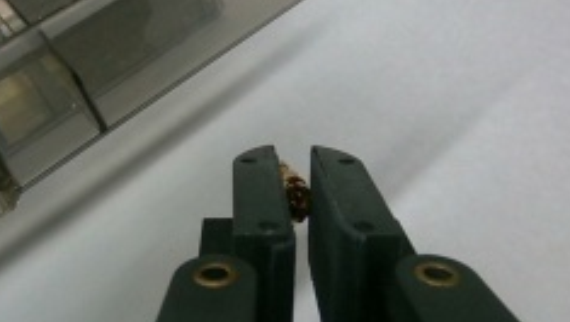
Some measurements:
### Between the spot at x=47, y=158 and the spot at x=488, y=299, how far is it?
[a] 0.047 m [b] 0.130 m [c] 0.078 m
[c] 0.078 m

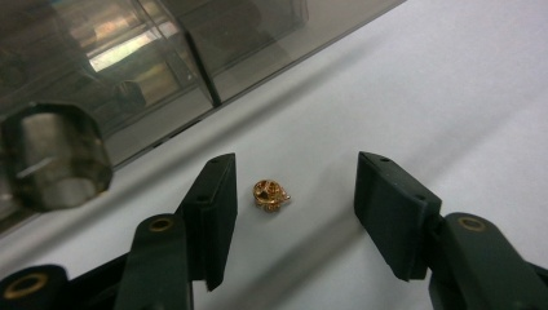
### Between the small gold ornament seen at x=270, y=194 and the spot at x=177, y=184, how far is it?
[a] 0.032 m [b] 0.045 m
[b] 0.045 m

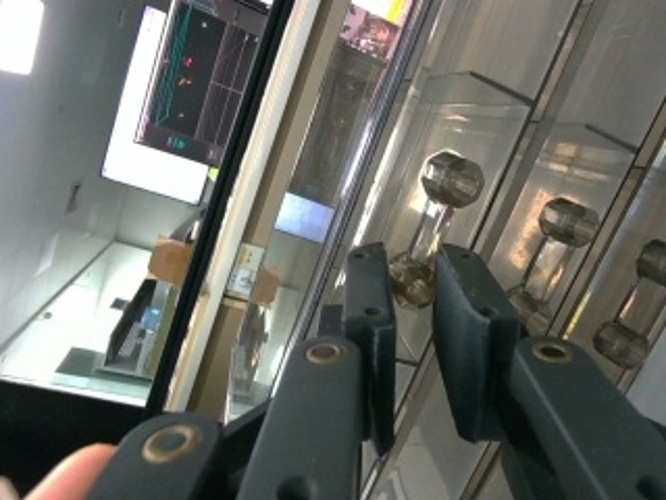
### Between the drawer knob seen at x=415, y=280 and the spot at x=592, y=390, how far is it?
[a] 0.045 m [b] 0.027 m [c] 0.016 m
[a] 0.045 m

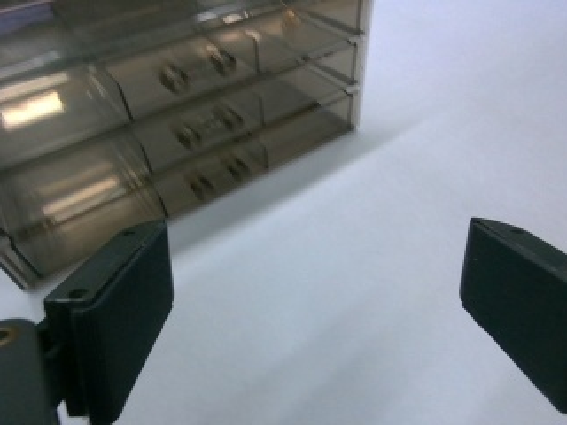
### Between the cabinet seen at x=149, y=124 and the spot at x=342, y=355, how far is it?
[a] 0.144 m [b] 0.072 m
[a] 0.144 m

